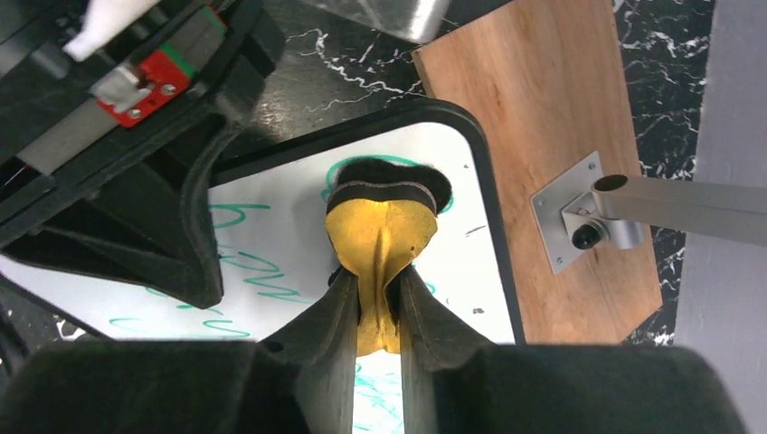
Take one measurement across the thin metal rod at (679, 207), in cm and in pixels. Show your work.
Real size ≈ 3.8 cm
Edge pixels: (678, 229), (682, 181)
Size in the image = √((682 − 678)² + (229 − 181)²) = 48 px
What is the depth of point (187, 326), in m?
0.20
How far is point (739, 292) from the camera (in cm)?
51.8
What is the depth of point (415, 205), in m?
0.12
